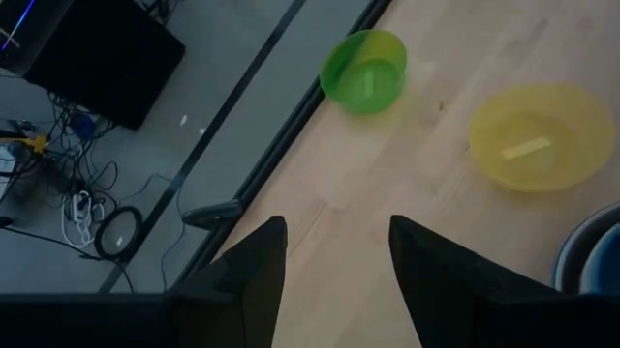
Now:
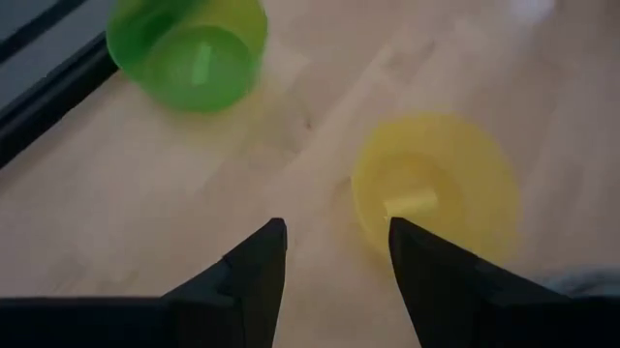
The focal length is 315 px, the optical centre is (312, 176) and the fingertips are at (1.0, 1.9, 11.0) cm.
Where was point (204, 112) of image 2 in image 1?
[373, 113]
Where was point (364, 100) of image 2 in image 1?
[484, 81]
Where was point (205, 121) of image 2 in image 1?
[374, 118]
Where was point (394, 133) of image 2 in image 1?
[506, 101]
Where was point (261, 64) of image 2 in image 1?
[405, 75]
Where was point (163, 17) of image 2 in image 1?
[344, 62]
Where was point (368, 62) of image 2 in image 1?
[485, 52]
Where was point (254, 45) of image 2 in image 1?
[400, 64]
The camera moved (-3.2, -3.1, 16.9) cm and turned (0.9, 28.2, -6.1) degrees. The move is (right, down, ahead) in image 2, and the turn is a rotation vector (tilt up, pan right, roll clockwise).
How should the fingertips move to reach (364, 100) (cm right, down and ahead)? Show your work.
Match in image 1: (484, 81)
Lens distortion: small
With the camera's turn undone = (484, 81) rotated by (-0.9, -28.2, 6.1) degrees = (322, 107)
Parallax in x = 322 - 364 = -42 px
Pixels from centre = 322 - 312 = 10 px
Depth = (focal length · move right - pixels from centre · move ahead) / parallax = (315 · (-3.2) - 10 · 16.9) / (-42) = (-1008 - 169) / (-42) = -1177 / (-42) = 28.0 cm
Right of the camera = (x - centre x) · depth / focal length = (364 - 312) · 28.0 / 315 = 4.6 cm
Down from the camera = (y - centre y) · depth / focal length = (100 - 176) · 28.0 / 315 = -6.8 cm
From the fingertips = (right, down, depth) - fingertips = (4.6, -6.8, 28.0) - (1.0, 1.9, 11.0) = (3.6, -8.7, 17.0) cm
Would the fingertips close on that exact spot? no
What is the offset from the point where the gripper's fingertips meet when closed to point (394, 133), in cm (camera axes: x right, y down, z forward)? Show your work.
Match in image 1: (506, 101)
Lens distortion: small
With the camera's turn undone = (506, 101) rotated by (-0.9, -28.2, 6.1) degrees = (336, 127)
Parallax in x = 336 - 394 = -58 px
Pixels from centre = 336 - 312 = 24 px
Depth = (focal length · move right - pixels from centre · move ahead) / parallax = (315 · (-3.2) - 24 · 16.9) / (-58) = (-1008 - 405.6) / (-58) = -1413.6 / (-58) = 24.4 cm
Right of the camera = (x - centre x) · depth / focal length = (394 - 312) · 24.4 / 315 = 6.4 cm
Down from the camera = (y - centre y) · depth / focal length = (133 - 176) · 24.4 / 315 = -3.3 cm
From the fingertips = (right, down, depth) - fingertips = (6.4, -3.3, 24.4) - (1.0, 1.9, 11.0) = (5.4, -5.2, 13.4) cm
Would the fingertips close on that exact spot? no
